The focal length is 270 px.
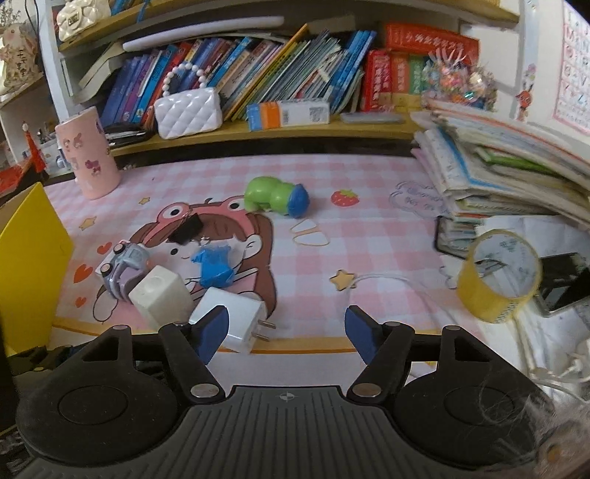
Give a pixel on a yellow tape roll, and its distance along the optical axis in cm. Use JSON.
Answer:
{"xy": [497, 276], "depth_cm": 23.0}

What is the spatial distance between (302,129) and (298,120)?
20 millimetres

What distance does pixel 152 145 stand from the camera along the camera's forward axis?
1.577 feet

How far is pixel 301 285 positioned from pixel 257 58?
0.424 m

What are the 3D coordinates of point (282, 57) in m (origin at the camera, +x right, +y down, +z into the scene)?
(-0.004, -0.343, 0.421)

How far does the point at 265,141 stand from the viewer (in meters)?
0.499

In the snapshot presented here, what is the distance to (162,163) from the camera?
519 mm

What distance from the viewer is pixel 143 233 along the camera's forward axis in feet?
1.086

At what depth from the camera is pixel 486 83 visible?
0.357m

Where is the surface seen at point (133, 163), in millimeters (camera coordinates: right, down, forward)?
(-332, -180, 520)

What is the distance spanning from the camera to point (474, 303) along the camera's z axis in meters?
0.204

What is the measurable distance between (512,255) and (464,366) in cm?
24.9

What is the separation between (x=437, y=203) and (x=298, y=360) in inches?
11.25

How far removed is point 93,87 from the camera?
40.9cm

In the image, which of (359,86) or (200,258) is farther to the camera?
(359,86)

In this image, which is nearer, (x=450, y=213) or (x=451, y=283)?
(x=451, y=283)

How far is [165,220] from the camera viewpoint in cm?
34.8

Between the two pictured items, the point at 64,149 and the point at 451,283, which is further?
the point at 64,149
